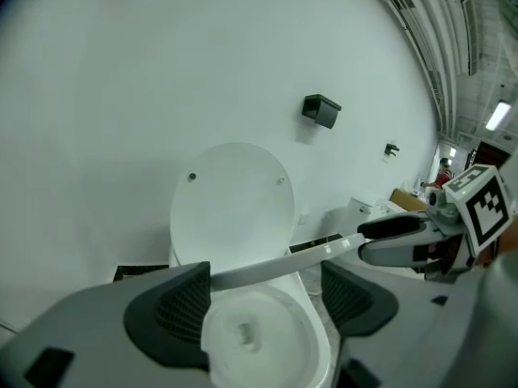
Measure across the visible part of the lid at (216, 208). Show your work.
True size ~ 35.0 cm
Endpoints: (170, 220), (292, 191)
Size in pixels = sqrt((292 - 170)**2 + (220 - 191)**2) = 125 px
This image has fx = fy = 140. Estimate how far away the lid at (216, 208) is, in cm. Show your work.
Depth = focal length * true size / size in pixels = 140 * 35.0 / 125 = 39.2 cm
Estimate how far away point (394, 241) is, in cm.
11.5
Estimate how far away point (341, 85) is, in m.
0.666
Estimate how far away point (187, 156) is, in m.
0.536
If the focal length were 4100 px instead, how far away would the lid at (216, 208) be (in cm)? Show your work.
Depth = focal length * true size / size in pixels = 4100 * 35.0 / 125 = 1148.0 cm
